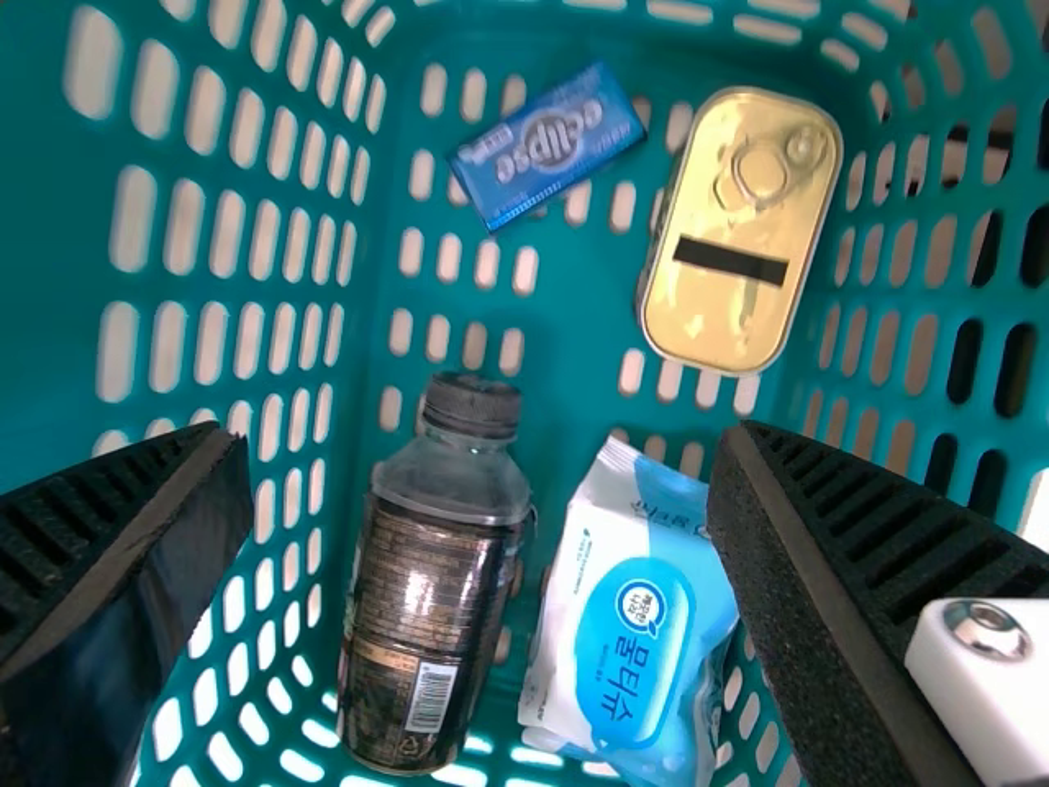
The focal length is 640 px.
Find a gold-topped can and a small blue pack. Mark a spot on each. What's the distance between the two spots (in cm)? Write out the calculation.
Gold-topped can: pixel (744, 205), depth ≈ 23.5 cm
Small blue pack: pixel (581, 123), depth ≈ 25.8 cm
Difference across the image ≈ 7.1 cm
Depth difference = 25.8 - 23.5 = 2.3 cm
Straight-line distance = √(difference across the image² + depth difference²) = √(7.1² + 2.3²) = 7.5 cm
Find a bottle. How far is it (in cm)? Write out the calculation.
Location: (449, 500)
Edge pixels: (356, 556), (506, 592)
Size in pixels = √((506 - 356)² + (592 - 556)²) = 154 px
True size ≈ 6.1 cm
Depth = focal length · true size / size in pixels = 640 · 6.1 / 154 = 25.4 cm
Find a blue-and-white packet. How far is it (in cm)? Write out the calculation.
Location: (640, 618)
Edge pixels: (545, 594), (728, 636)
Size in pixels = √((728 - 545)² + (636 - 594)²) = 188 px
True size ≈ 7.5 cm
Depth = focal length · true size / size in pixels = 640 · 7.5 / 188 = 25.5 cm
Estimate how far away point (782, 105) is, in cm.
22.8
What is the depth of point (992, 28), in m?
0.181
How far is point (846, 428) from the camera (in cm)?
23.4
